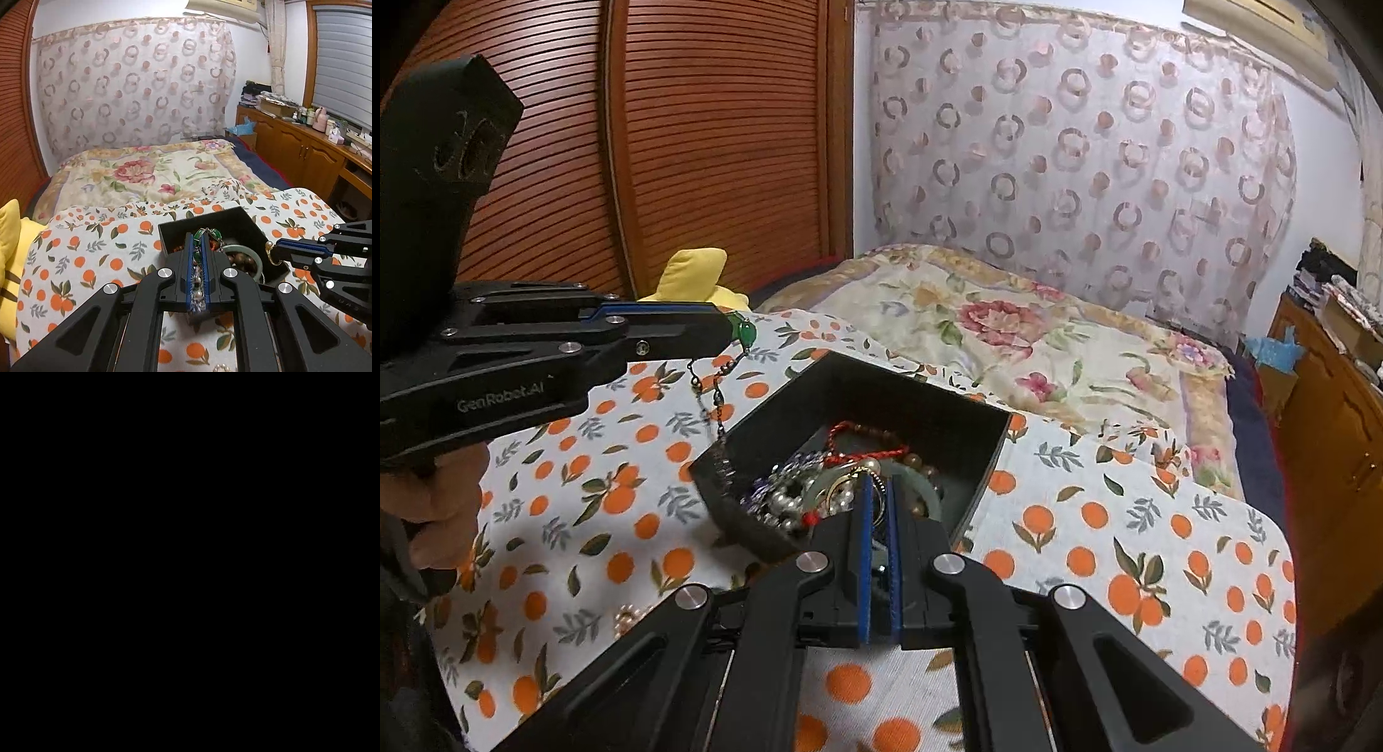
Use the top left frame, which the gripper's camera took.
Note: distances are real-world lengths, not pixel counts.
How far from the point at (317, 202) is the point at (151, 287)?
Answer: Approx. 0.457 meters
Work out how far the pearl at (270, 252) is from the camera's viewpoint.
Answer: Approx. 0.151 meters
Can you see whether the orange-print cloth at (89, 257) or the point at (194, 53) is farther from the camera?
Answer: The point at (194, 53)
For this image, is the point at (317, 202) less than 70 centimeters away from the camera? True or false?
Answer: True
